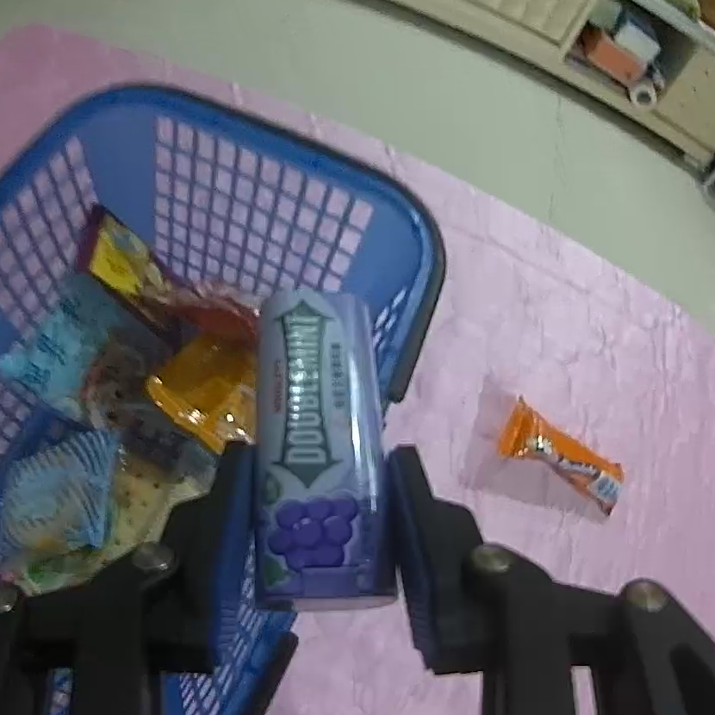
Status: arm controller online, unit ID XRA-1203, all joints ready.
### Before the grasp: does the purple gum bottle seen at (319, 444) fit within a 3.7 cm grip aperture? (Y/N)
Y

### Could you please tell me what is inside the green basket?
The basket is actually blue rather than green, and it holds several wrapped snacks.

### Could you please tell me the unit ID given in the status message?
The unit ID is XRA-1203.

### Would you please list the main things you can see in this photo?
I can see a gripper, a Doublemint container, a blue basket of wrapped snacks, an orange-wrapped item, a pink surface and part of a shelf or cabinet.

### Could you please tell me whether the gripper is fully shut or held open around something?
The gripper is held partly open, with its jaws on either side of a container.

